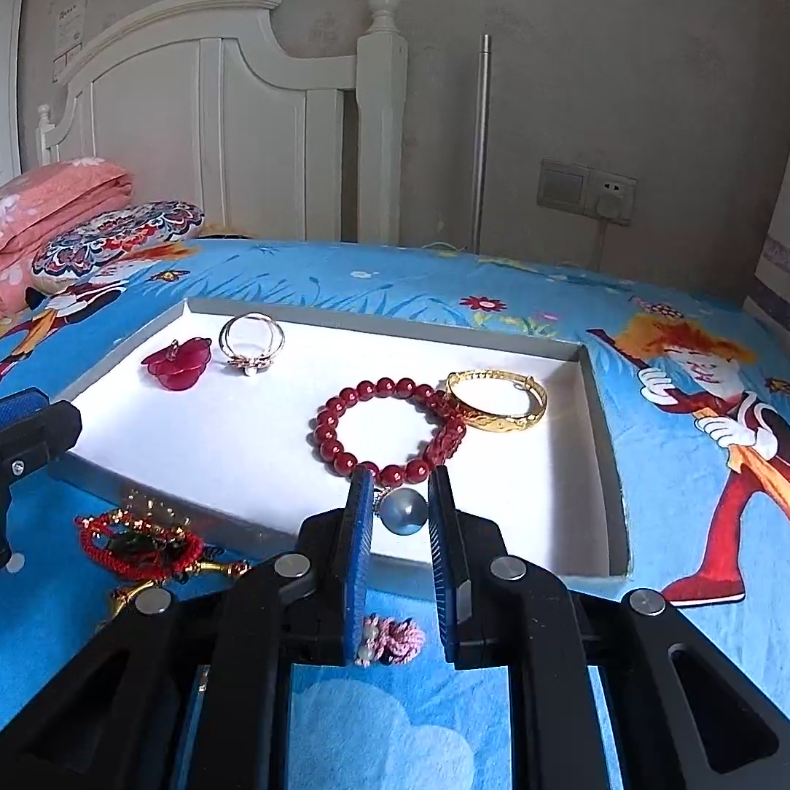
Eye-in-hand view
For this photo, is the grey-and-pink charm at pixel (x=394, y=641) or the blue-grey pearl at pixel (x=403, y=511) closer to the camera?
The blue-grey pearl.
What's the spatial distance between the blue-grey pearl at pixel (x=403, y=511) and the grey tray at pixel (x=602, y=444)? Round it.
13 cm.
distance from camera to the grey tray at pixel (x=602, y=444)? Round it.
20 cm.
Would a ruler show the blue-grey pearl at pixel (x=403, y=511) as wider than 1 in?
No.
